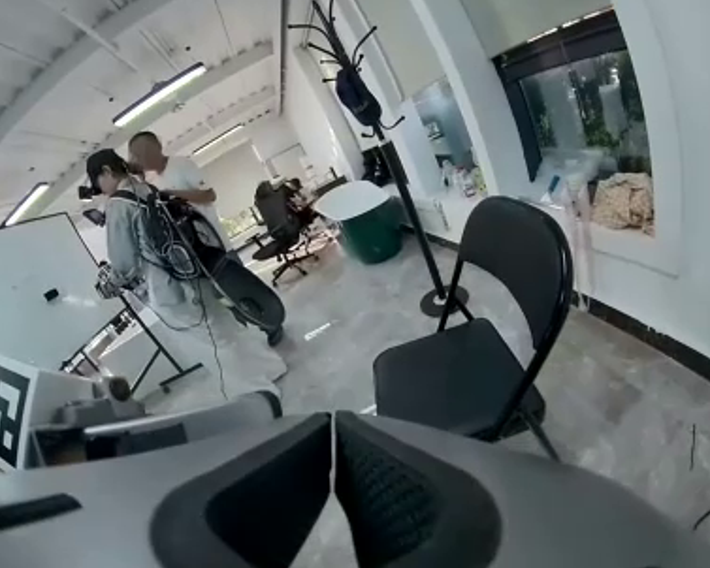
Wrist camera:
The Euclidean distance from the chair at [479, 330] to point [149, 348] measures 2.54 m.
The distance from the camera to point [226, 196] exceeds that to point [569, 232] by 3.89 m.
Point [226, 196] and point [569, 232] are 5.27 m apart.
